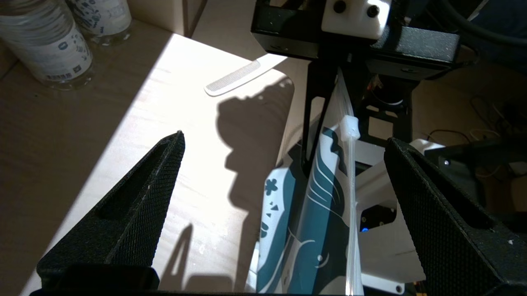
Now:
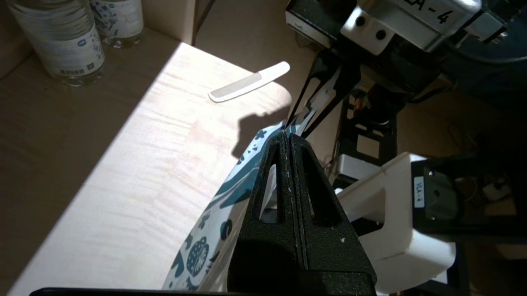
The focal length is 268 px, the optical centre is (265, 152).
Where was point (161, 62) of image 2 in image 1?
[153, 57]
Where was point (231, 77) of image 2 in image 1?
[227, 67]
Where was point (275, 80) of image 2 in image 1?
[274, 67]
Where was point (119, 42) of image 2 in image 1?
[107, 40]
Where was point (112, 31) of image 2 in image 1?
[98, 28]
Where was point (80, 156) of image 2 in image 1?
[76, 163]
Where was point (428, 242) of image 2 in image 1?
hidden
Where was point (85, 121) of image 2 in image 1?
[78, 127]
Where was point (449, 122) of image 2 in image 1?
[472, 93]
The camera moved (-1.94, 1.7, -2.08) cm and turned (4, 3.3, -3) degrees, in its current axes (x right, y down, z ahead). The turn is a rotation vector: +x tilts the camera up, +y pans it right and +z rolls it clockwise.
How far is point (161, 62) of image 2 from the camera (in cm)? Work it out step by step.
In image 1: (153, 57)
Lens distortion: small
Without the rotation = (153, 57) rotated by (-4, -3.3, 3) degrees = (142, 69)
Disparity in x = 142 − 161 = -19 px
Pixels from centre = 142 − 265 = -123 px
Depth = (focal length × move right − pixels from centre × move ahead) ÷ disparity = (268 × (-1.94) − (-123) × (-2.08)) ÷ (-19) = (-519.92 − 255.84) ÷ (-19) = -775.76 ÷ (-19) = 40.8 cm
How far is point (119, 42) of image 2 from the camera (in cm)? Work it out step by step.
In image 1: (107, 40)
Lens distortion: small
Without the rotation = (107, 40) rotated by (-4, -3.3, 3) degrees = (96, 49)
Disparity in x = 96 − 119 = -23 px
Pixels from centre = 96 − 265 = -169 px
Depth = (focal length × move right − pixels from centre × move ahead) ÷ disparity = (268 × (-1.94) − (-169) × (-2.08)) ÷ (-23) = (-519.92 − 351.52) ÷ (-23) = -871.44 ÷ (-23) = 37.9 cm
